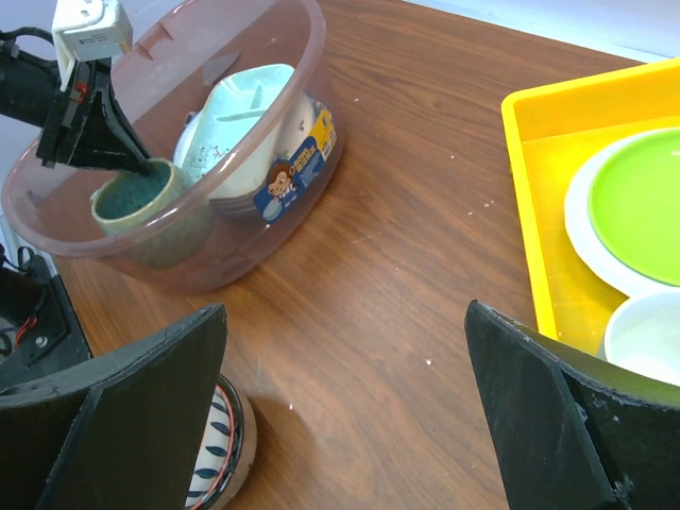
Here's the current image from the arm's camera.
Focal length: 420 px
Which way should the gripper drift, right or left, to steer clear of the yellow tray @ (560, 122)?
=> Left
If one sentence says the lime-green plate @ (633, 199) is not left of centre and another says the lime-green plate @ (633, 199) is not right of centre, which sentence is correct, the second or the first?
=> The first
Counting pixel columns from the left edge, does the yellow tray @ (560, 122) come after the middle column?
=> Yes
